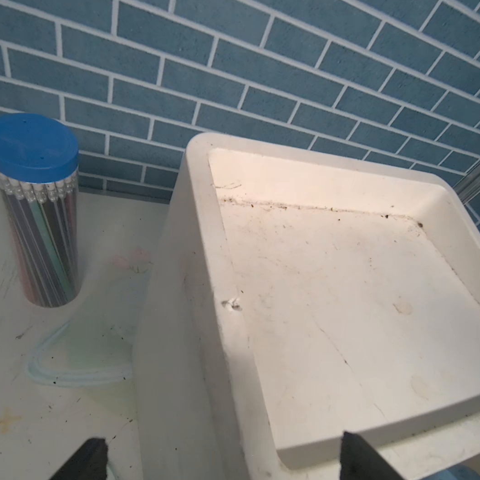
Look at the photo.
Homework: in the wrist camera image, how far above or below the gripper axis is the blue lid at (32, 149)?
A. down 5.6 cm B. up 5.6 cm
Answer:
B.
Checking alignment with the blue lid at (32, 149): does the arm go left or right?
A. left B. right
Answer:
A.
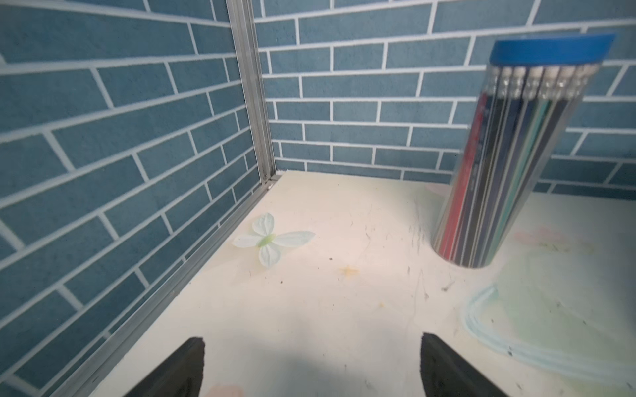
Homework: in the wrist camera image, how far above or below the gripper axis is the blue-lidded pencil tube at (540, 72)?
A. down 10.0 cm B. up 10.0 cm
Answer:
B.
Checking alignment with the blue-lidded pencil tube at (540, 72): does the arm go left or right?
A. left B. right
Answer:
B.
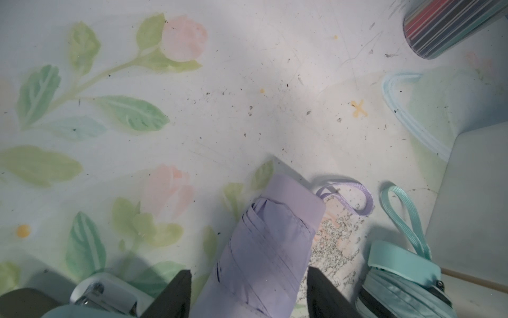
Checking alignment with the strap at (415, 236): does the arm go left or right?
A. right B. left
Answer:
A.
